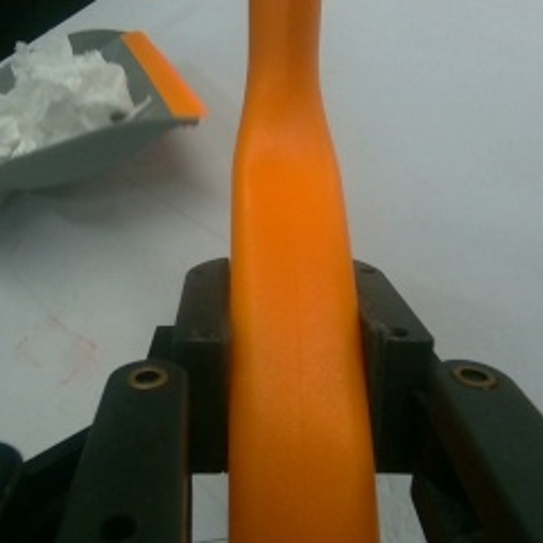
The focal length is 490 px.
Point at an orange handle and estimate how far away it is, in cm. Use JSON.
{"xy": [299, 455], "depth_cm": 7.3}
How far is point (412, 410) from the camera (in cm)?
7.8
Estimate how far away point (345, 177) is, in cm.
26.6
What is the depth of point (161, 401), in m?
0.067
